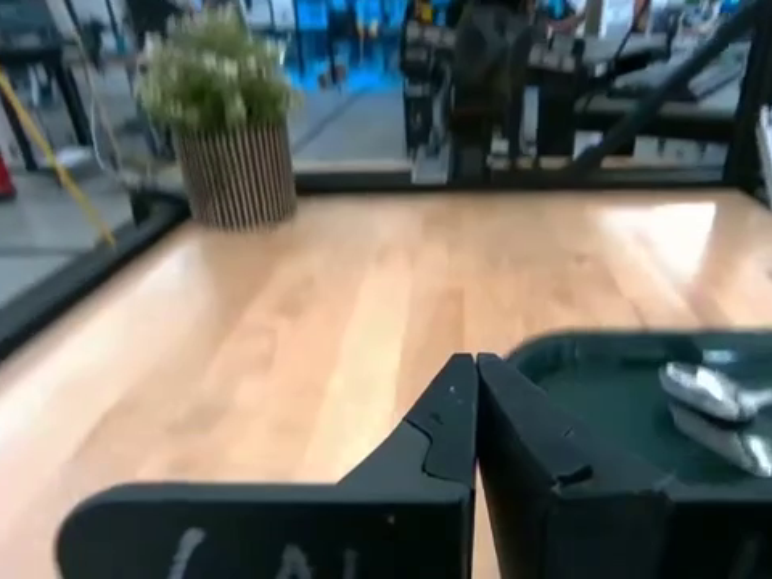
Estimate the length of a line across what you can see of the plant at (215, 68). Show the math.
True span ≈ 15.3 cm
Opposite edges: (138, 80), (280, 59)
Apparent span = √((280 - 138)² + (80 - 59)²) = 144 px
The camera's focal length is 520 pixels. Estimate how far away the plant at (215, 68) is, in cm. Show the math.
Depth = focal length × true span / apparent span = 520 × 15.3 / 144 = 55.2 cm
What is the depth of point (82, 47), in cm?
379.9
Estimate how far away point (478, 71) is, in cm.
49.6
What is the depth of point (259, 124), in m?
0.579
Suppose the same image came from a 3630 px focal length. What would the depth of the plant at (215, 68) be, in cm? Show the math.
Depth = focal length × true span / apparent span = 3630 × 15.3 / 144 = 385.7 cm
